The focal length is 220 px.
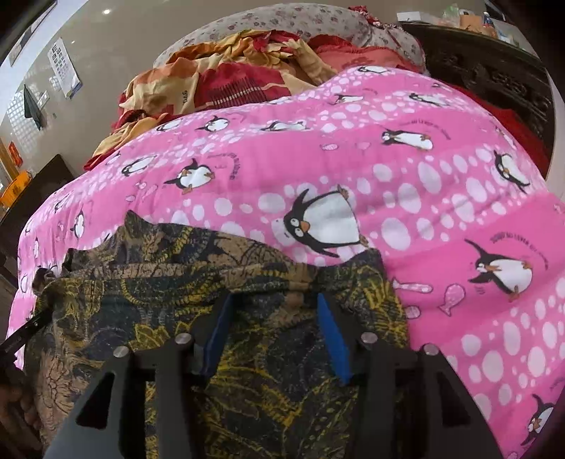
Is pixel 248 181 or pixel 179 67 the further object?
pixel 179 67

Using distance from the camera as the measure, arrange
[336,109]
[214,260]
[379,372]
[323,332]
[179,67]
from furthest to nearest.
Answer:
[179,67] → [336,109] → [214,260] → [323,332] → [379,372]

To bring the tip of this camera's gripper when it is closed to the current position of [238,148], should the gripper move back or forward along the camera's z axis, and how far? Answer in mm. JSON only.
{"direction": "forward", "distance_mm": 47}

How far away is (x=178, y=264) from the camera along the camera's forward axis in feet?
0.408

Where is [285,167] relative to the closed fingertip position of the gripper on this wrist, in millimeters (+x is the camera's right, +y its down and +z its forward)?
(8, -89, 23)

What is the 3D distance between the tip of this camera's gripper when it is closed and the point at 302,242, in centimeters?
3.9

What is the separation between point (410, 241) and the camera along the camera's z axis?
4.54 inches

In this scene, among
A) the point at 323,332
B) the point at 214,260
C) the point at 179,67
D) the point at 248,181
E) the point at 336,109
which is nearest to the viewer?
the point at 323,332

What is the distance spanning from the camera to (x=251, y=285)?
114 millimetres

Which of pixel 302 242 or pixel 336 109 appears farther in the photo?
pixel 336 109

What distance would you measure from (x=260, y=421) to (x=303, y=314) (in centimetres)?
6.1

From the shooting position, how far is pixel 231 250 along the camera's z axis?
124 millimetres

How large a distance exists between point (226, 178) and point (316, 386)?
148mm

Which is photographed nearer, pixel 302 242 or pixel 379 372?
pixel 379 372

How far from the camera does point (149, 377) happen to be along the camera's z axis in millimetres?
62

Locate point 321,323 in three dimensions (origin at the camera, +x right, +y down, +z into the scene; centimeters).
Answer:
(2.4, 4.1, 10.0)

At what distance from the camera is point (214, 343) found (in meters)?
0.078

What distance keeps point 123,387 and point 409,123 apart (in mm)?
259

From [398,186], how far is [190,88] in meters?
0.615

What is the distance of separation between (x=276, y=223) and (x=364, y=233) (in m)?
0.056

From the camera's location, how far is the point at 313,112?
22.7 centimetres

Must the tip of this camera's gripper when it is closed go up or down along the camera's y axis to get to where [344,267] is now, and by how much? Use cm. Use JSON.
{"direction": "up", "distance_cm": 2.1}

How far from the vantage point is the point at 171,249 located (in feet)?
0.428

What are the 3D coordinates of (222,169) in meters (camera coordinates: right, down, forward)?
(-0.040, -0.057, 0.164)

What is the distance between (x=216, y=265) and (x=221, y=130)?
0.629 ft

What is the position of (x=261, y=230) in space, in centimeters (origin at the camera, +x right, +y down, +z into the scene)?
(-0.7, -0.6, 13.6)

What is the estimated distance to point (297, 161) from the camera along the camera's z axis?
0.153 metres
